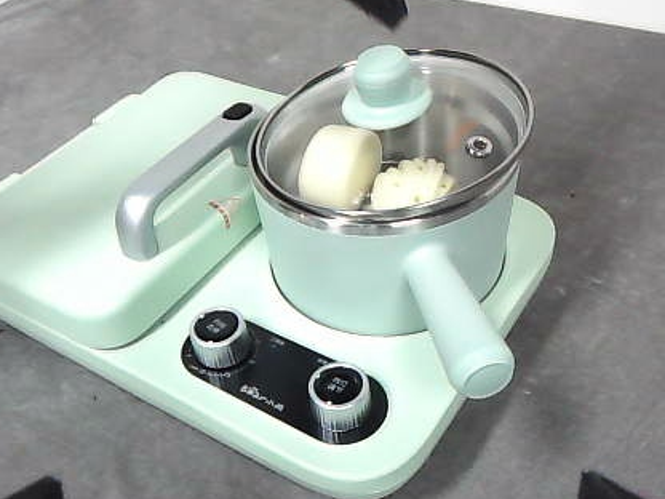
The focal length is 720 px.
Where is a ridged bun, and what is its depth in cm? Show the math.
Position in the image: (411, 184)
Opposite edges: (373, 188), (451, 178)
Size in the image = sqrt((451 - 373)^2 + (188 - 178)^2) = 79 px
Physical size ≈ 4.6 cm
Distance from the camera = focal length * physical size / size in the image = 720 * 4.6 / 79 = 41.9 cm
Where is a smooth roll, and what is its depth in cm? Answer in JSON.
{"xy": [338, 165], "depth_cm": 43.6}
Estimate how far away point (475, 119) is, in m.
0.403
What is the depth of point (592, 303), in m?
0.501
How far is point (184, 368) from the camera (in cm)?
42.4
